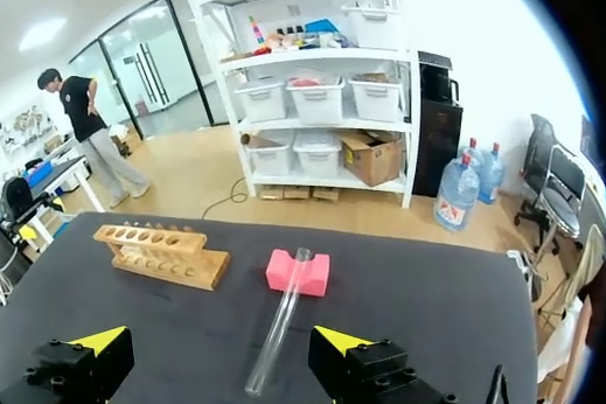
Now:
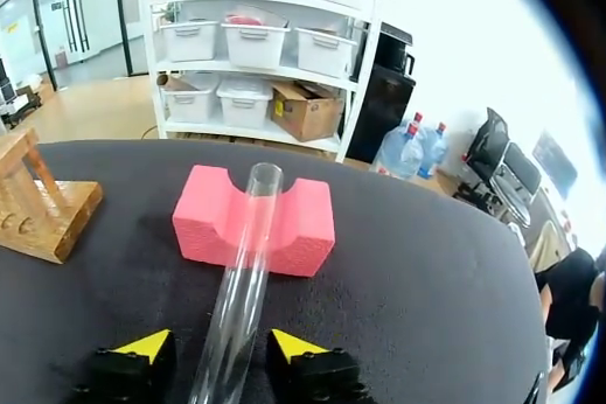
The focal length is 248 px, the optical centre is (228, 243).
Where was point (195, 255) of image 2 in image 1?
[275, 287]
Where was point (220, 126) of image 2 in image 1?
[300, 178]
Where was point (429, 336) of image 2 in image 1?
[386, 328]
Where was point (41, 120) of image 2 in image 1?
[134, 169]
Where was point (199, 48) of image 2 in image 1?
[272, 109]
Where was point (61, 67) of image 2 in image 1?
[142, 115]
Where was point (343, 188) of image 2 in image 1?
[353, 250]
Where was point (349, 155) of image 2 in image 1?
[416, 192]
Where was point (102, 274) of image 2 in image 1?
[233, 295]
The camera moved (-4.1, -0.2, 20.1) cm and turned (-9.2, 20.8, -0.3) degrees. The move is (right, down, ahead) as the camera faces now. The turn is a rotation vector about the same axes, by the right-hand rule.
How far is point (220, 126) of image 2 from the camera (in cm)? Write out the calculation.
In image 1: (300, 178)
Lens distortion: too large to triangulate
Estimated depth ≈ 134.6 cm
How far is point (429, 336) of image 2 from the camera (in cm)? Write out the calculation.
In image 1: (386, 328)
Lens distortion: too large to triangulate
Estimated depth ≈ 11.5 cm
